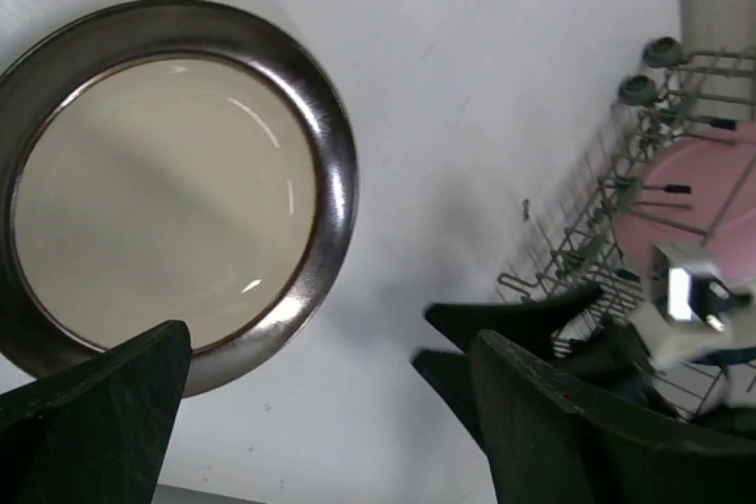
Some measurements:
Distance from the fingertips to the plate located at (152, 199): 0.184 m.
